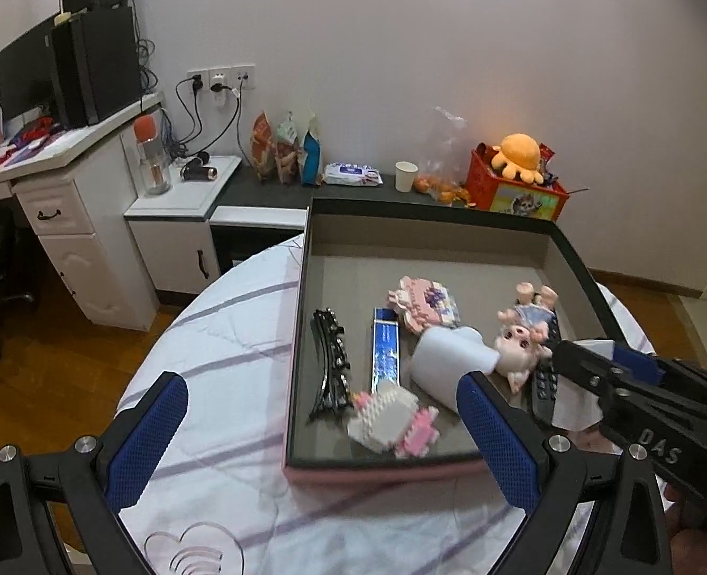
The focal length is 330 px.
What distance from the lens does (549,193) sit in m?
0.915

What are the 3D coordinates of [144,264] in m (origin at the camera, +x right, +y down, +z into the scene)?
(-0.739, -0.078, 0.986)

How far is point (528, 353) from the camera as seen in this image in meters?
0.220

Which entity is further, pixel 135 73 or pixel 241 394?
pixel 135 73

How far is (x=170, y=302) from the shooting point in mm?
1125

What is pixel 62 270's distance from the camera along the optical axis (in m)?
0.782

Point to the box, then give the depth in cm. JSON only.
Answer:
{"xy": [433, 228], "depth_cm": 32.7}

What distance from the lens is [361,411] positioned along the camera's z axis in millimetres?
194

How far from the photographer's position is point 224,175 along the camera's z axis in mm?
989

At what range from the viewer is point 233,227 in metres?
0.895

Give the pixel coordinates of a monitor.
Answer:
(25, 71)

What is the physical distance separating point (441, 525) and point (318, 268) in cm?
24.5

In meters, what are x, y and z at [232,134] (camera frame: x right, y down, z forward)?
(-0.429, -0.557, 1.035)

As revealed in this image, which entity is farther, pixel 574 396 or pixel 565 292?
pixel 565 292

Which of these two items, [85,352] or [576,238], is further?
[576,238]

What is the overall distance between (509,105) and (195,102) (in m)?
1.117

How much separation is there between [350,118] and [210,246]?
2.053ft

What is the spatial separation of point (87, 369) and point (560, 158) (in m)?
2.002

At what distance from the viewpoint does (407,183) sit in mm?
1054
